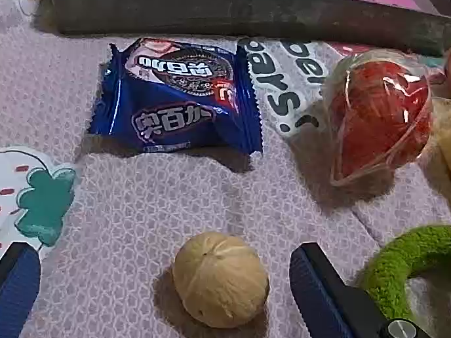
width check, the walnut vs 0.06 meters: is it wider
no
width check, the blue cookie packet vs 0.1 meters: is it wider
no
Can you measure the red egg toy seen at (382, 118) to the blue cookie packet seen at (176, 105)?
around 0.084 meters
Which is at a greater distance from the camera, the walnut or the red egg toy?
the red egg toy
